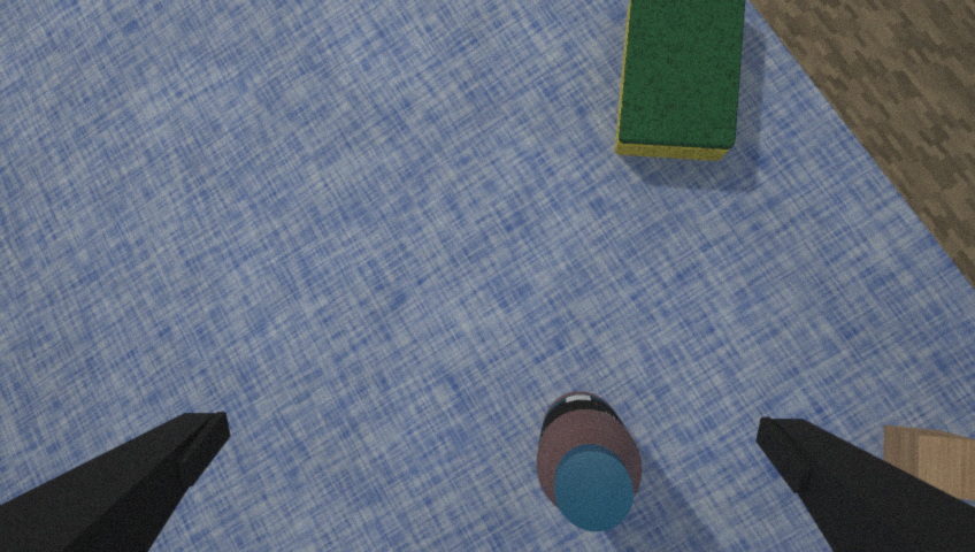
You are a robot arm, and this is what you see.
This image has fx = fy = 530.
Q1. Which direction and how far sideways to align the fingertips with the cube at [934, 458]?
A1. The lateral shift required before the jaws line up with the cube at [934, 458] is 22.6 centimeters to the right.

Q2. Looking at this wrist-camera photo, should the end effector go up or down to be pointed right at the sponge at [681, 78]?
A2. To face the sponge at [681, 78] head-on, the arm should shift in its camera frame up.

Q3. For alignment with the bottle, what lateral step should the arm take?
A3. Centering the tool tip on the bottle calls for a sideways translation of 3.7 centimeters to the right.

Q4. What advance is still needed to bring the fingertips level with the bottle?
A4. Along the gripper's pointing direction, the bottle lies ahead of the fingertips by 7.6 centimeters.

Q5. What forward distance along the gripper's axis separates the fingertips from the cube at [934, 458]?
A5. The cube at [934, 458] lies ahead of the gripper tips, along the gripper axis, by 13.2 centimeters.

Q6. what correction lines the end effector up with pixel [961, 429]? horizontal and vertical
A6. Before approaching pixel [961, 429], the arm must first move 26.3 centimeters to the right and 11.4 centimeters down.

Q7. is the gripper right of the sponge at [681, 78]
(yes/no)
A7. no

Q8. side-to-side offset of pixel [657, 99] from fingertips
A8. The lateral offset of pixel [657, 99] from the gripper fingertips is 9.6 centimeters to the right.

